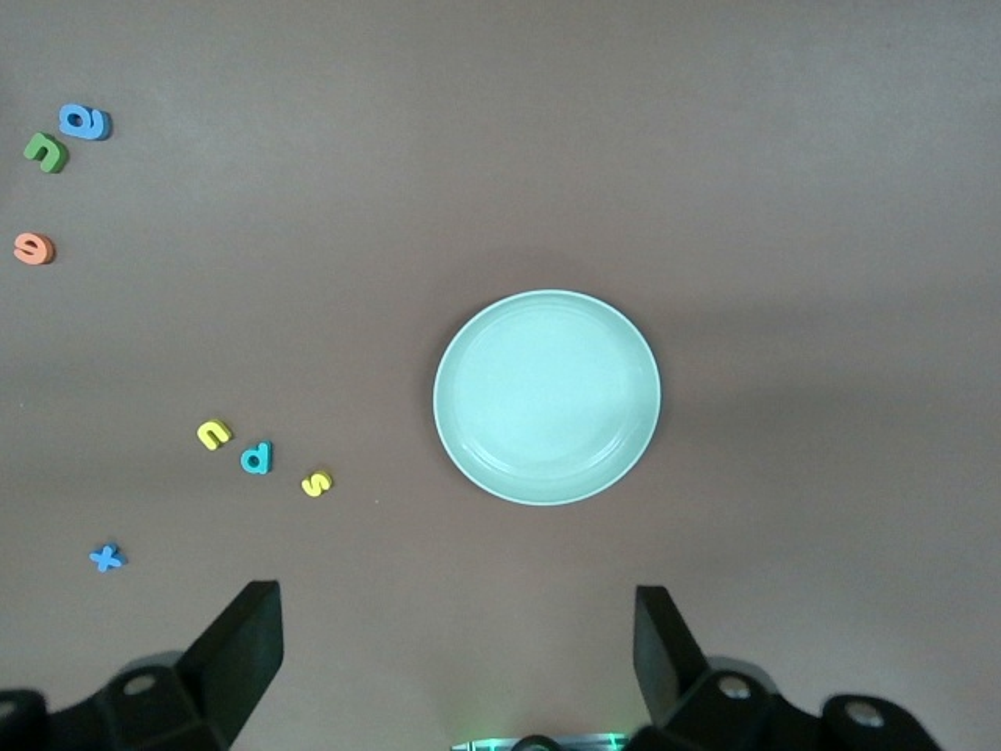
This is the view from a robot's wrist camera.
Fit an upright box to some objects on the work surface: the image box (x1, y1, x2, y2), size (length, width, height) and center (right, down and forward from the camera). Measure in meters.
1. turquoise plate: [433, 289, 662, 505], [0.195, 0.192, 0.017], [0.042, 0.022, 0.546] m

